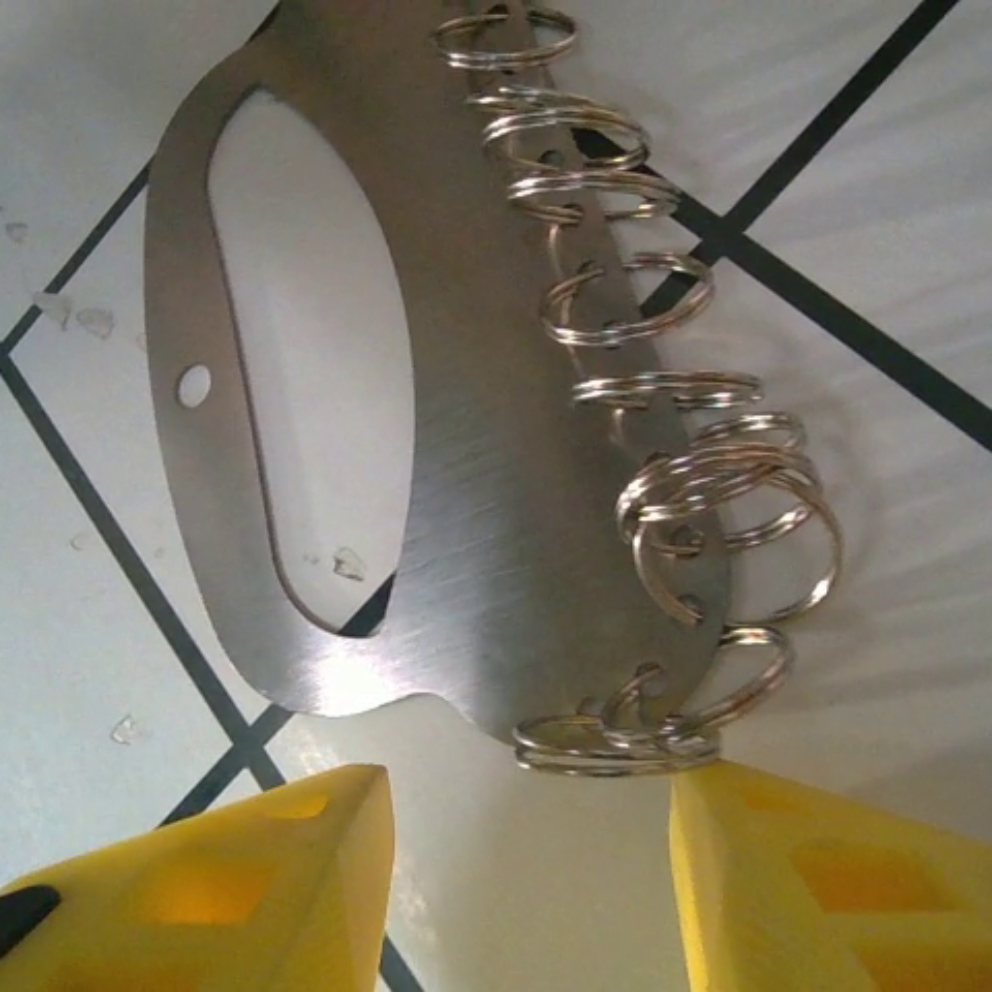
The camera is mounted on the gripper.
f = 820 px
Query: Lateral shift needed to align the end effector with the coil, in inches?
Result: right by 1.0 inches
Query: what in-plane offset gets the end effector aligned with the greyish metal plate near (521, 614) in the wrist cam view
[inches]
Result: left by 0.0 inches, then up by 0.4 inches
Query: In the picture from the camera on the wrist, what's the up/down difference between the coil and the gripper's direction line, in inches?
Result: up by 1.3 inches
